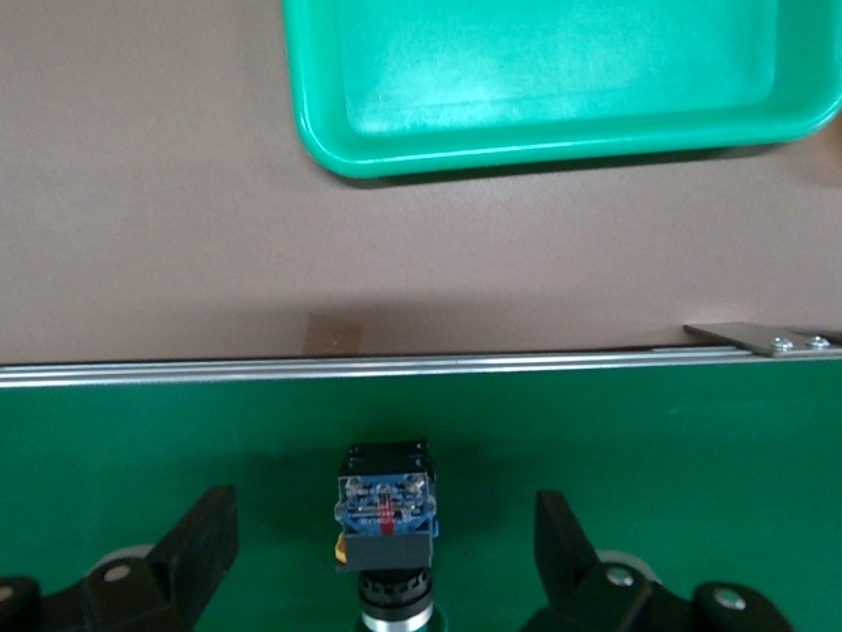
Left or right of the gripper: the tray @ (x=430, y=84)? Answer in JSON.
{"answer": "right"}
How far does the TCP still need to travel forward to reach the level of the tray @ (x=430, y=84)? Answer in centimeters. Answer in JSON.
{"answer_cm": 10.6}
